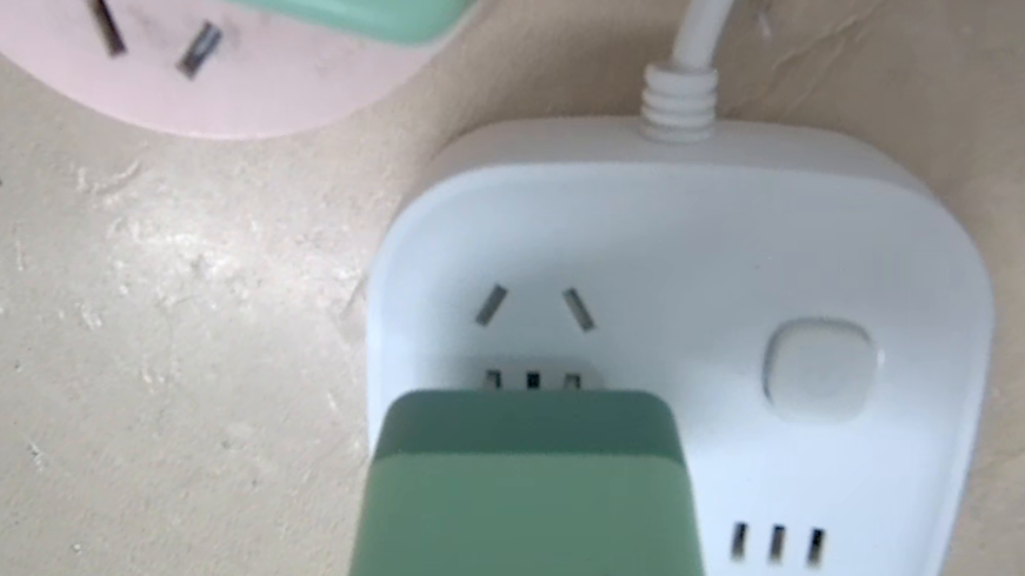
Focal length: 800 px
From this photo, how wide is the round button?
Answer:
1.7 cm
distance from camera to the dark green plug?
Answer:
8.6 cm
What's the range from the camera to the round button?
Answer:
12.0 cm
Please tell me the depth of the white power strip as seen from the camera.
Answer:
11.6 cm
